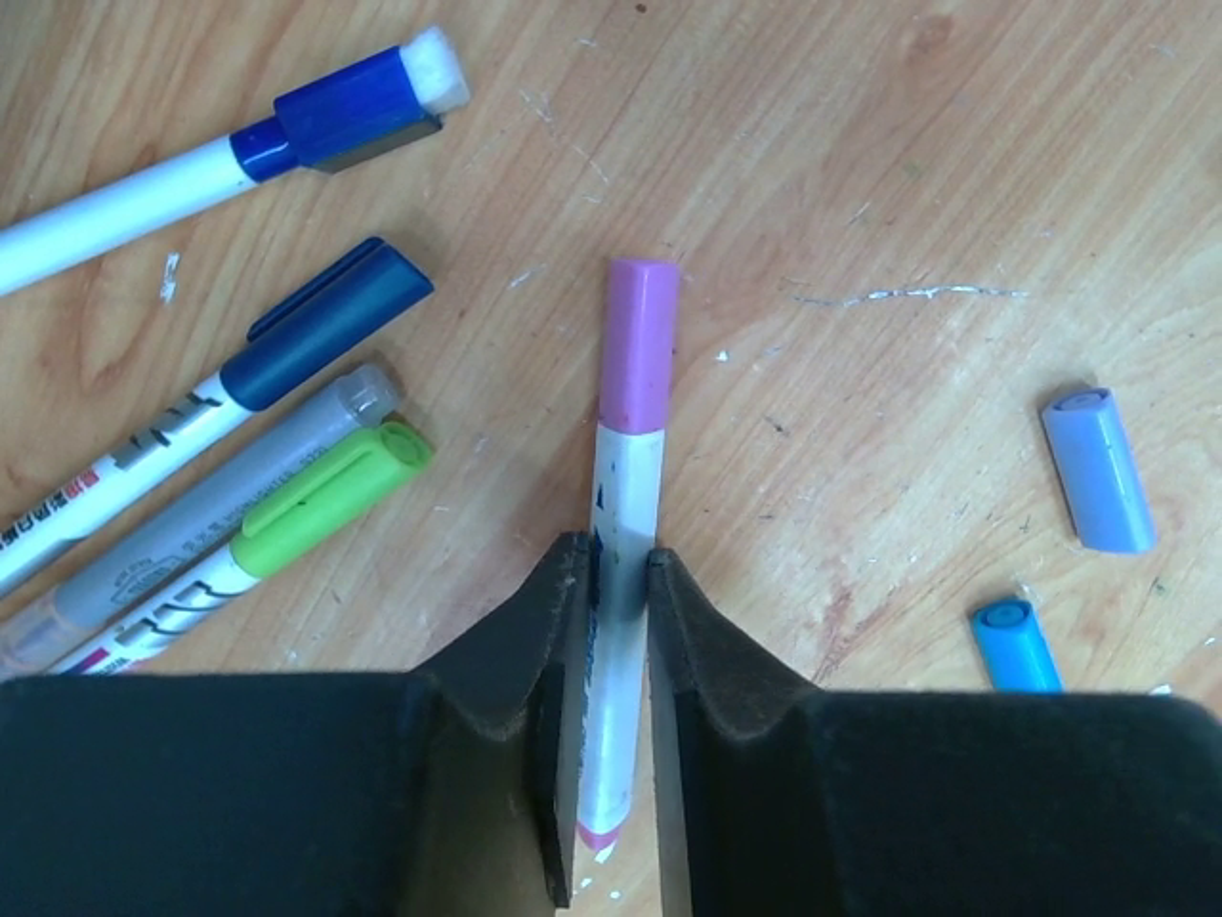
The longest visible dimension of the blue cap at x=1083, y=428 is 32 millimetres.
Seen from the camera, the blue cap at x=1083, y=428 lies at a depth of 134 millimetres.
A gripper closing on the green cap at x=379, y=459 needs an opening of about 12 millimetres.
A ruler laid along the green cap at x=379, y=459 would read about 43 millimetres.
